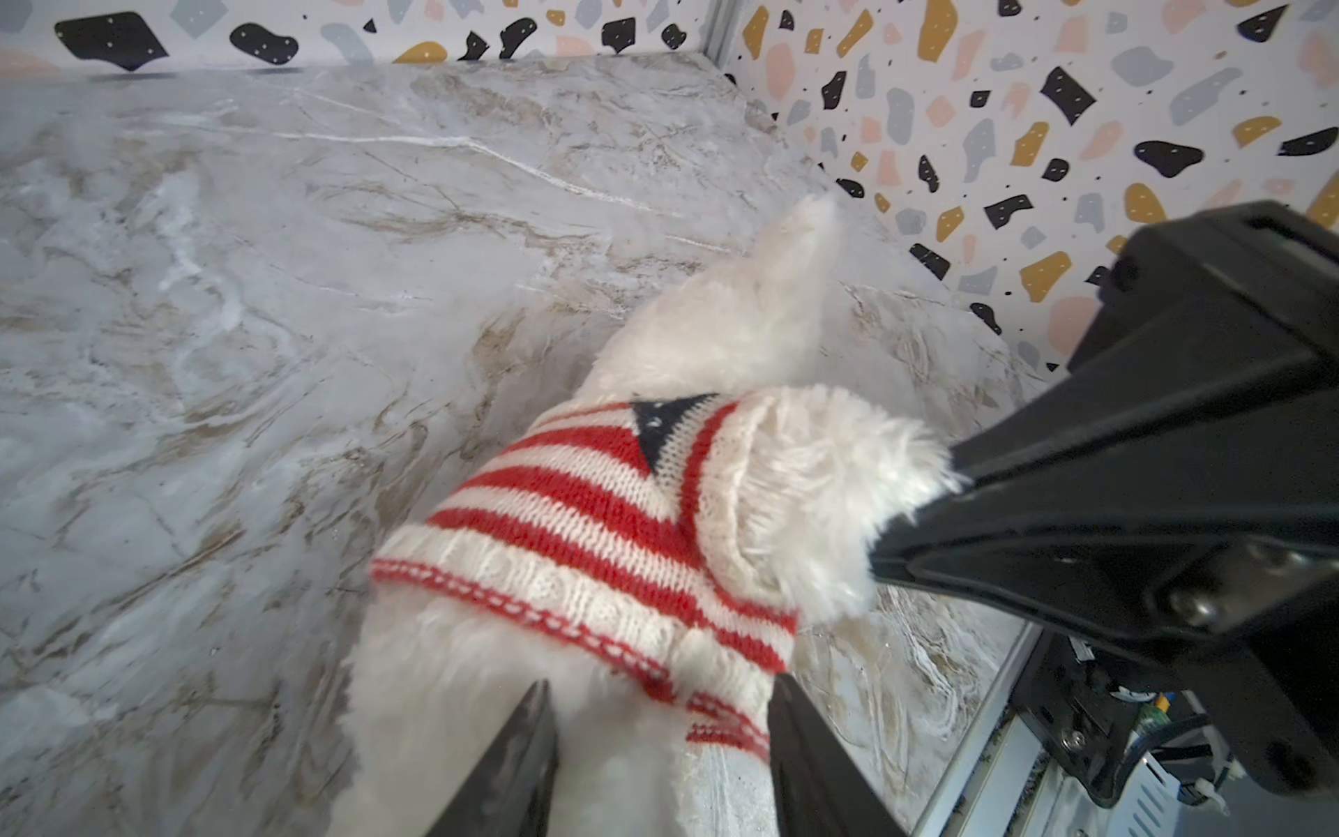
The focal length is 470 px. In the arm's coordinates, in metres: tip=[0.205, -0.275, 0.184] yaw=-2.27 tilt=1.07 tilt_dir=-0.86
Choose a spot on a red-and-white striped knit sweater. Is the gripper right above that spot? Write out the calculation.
Red-and-white striped knit sweater: pixel (583, 538)
Where the gripper would land: (646, 716)
Error right in the image ≈ -0.017 m
Error up in the image ≈ 0.033 m
Image right, in the arm's axes = (cos(yaw), sin(yaw)) = (cos(-2.27), sin(-2.27)) = (-0.644, -0.765)
Image up, in the arm's axes = (-sin(yaw), cos(yaw)) = (0.765, -0.644)
Move = error right · image right + error up · image up = -0.017 · (-0.644, -0.765) + 0.033 · (0.765, -0.644) = (0.036, -0.008) m
New position = tip + move = (0.205, -0.275) + (0.036, -0.008) = (0.241, -0.283) m
Distance to move = √(0.036² + (-0.008)²) = 0.037 m
Lined up (within 0.02 m)? 0.037 ≥ 0.02, so no
